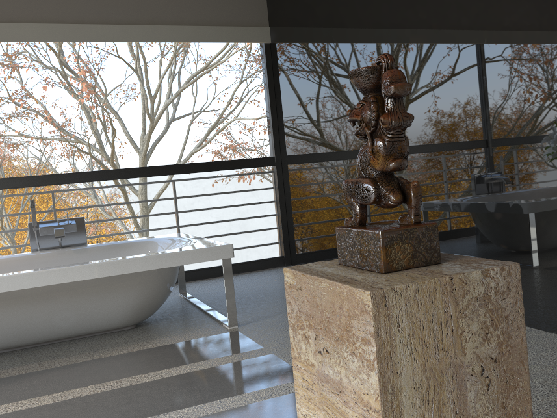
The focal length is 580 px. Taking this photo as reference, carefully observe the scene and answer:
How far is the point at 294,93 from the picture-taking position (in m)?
5.19

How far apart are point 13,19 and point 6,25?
78 millimetres

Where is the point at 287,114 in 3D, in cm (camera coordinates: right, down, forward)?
(9, -88, 537)

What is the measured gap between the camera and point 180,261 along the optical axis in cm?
334

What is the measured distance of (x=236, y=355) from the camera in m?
2.94

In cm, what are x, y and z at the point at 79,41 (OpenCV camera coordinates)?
(-169, -142, 488)

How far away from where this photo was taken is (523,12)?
8.92 ft

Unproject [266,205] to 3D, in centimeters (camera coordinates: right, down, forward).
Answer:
(-16, -5, 765)

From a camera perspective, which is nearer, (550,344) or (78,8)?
(550,344)

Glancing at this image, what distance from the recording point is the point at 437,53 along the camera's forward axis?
3.32 meters

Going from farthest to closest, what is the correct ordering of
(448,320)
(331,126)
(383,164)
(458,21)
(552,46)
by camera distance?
(331,126) > (458,21) > (552,46) > (383,164) > (448,320)

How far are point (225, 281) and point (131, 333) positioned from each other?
2.31 feet

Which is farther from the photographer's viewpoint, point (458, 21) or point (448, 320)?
point (458, 21)

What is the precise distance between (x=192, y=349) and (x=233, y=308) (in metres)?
0.43

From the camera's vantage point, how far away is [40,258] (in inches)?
162

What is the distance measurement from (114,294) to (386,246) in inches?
109

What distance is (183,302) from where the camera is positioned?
4.39 m

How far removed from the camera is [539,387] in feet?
7.12

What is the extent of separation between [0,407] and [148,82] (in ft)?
51.0

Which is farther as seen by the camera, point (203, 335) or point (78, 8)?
point (78, 8)

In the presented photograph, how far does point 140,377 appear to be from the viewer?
2.74m

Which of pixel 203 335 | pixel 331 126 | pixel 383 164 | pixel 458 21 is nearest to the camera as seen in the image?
pixel 383 164

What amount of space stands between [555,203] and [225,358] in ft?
5.75
